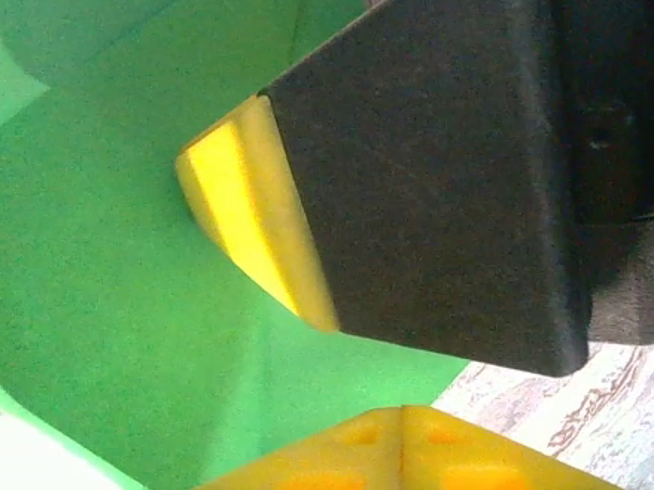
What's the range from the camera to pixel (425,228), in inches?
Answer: About 2.9 in.
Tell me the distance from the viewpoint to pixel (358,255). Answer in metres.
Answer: About 0.077 m.
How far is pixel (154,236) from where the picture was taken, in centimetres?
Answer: About 10.8 cm.
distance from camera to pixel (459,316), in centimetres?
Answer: About 7.7 cm.
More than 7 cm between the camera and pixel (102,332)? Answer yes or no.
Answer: Yes.
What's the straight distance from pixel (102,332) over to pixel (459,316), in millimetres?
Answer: About 66 mm.
